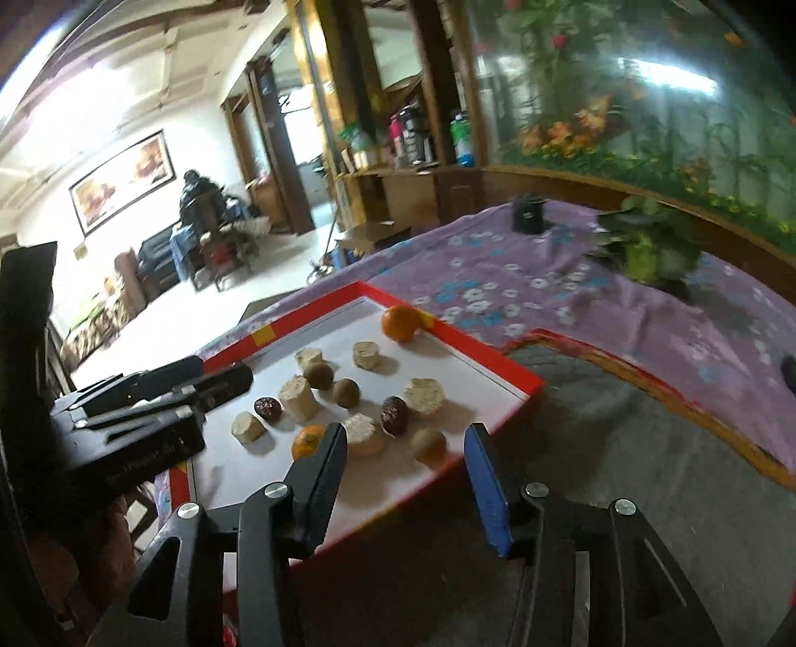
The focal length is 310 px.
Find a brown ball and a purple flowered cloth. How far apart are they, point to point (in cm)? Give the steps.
Brown ball: at (347, 389), depth ≈ 22.7 cm
Purple flowered cloth: at (493, 281), depth ≈ 36.8 cm
Difference across the image ≈ 19.6 cm
Depth difference = 36.8 − 22.7 = 14.1 cm
Total distance = √(difference across the image² + depth difference²) = √(19.6² + 14.1²) = 24.1 cm
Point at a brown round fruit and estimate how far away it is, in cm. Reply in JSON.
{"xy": [266, 407], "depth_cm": 23.5}
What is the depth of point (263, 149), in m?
2.897
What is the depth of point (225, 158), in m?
3.424
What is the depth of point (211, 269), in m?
2.757
